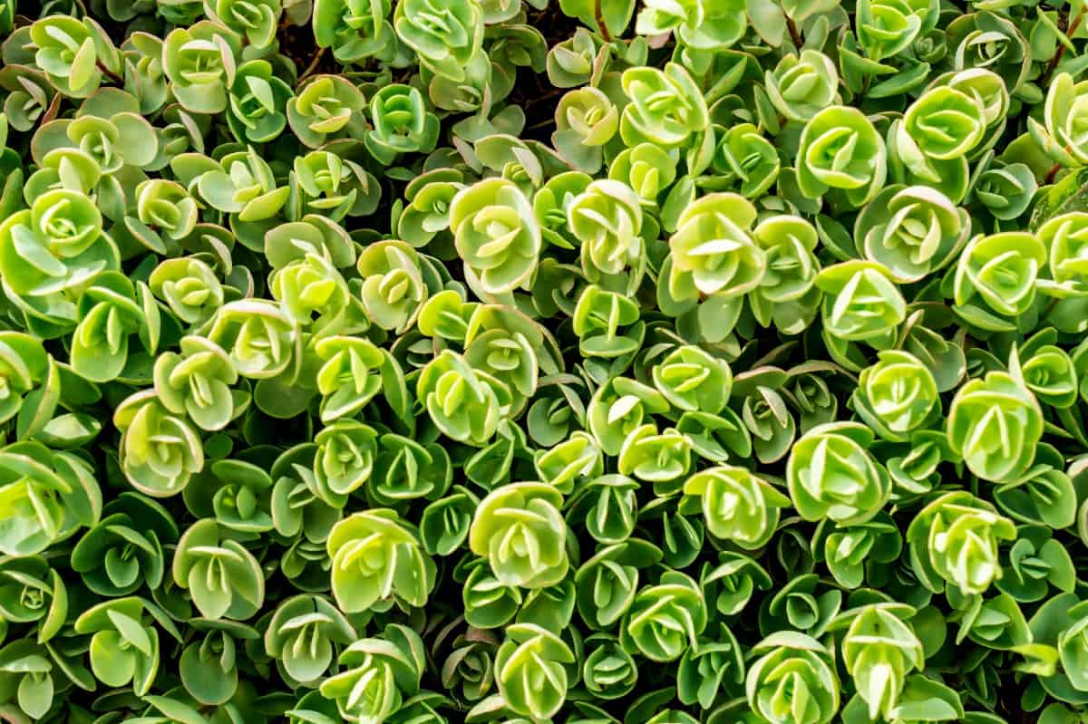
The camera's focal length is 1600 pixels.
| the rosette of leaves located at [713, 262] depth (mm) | 460 |
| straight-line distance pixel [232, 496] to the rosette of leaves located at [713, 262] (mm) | 157 |
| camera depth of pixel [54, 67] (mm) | 511 |
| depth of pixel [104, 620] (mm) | 457 |
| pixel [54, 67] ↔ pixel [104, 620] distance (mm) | 179 |
